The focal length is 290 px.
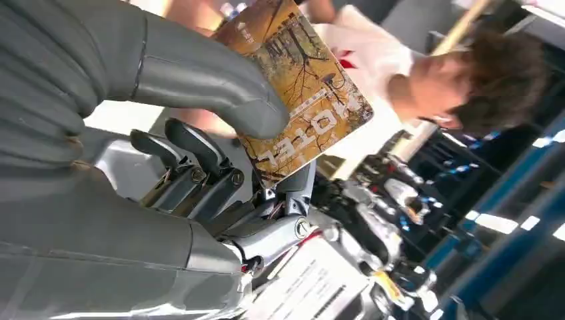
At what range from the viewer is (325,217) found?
1777mm

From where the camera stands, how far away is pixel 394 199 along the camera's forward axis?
158.05 inches

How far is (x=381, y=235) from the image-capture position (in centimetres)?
178.0

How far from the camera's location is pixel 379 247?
173.6 centimetres

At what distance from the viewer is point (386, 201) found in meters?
4.159

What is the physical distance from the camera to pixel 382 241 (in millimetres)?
1749

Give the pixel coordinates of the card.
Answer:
[300, 86]
